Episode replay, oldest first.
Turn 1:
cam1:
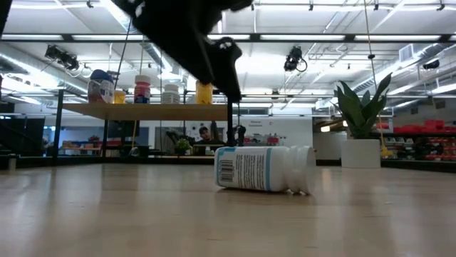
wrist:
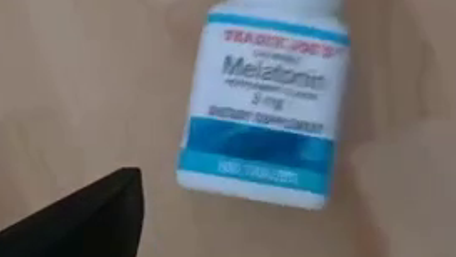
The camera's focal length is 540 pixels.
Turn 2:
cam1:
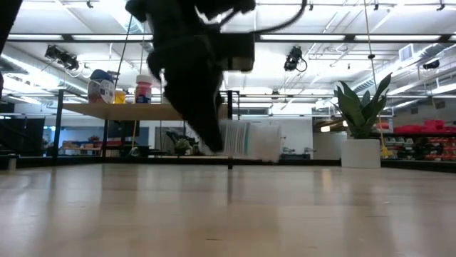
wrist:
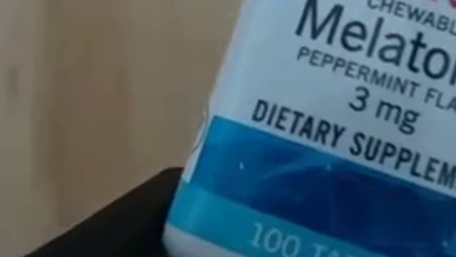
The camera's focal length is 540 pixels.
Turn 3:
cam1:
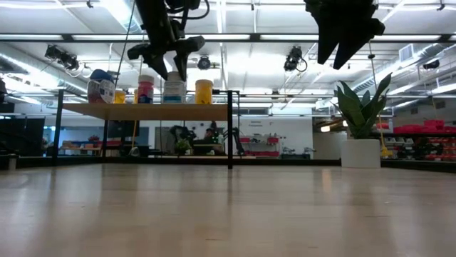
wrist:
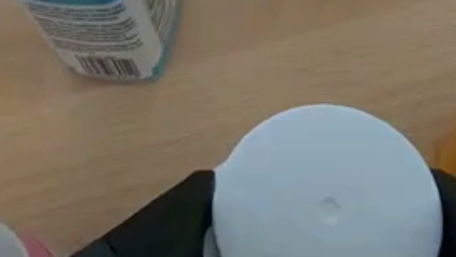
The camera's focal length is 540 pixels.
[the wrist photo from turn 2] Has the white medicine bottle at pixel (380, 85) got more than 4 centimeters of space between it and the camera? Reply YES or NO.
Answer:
YES
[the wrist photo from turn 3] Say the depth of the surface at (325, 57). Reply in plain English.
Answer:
Close to 19.2 centimeters.
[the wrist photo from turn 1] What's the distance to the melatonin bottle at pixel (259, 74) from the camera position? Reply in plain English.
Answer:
The melatonin bottle at pixel (259, 74) sits about 16.5 centimeters away.
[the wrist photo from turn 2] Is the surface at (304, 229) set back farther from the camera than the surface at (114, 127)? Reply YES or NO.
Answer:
NO
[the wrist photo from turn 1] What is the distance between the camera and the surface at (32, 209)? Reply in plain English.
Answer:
Roughly 21.5 centimeters from the viewpoint.
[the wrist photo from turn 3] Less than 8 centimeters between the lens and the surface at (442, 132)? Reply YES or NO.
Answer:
NO
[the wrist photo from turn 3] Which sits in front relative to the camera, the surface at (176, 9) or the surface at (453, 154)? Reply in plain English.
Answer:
It looks like the surface at (453, 154) is nearer.
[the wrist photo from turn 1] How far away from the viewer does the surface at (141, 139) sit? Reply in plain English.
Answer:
Close to 21.5 centimeters.
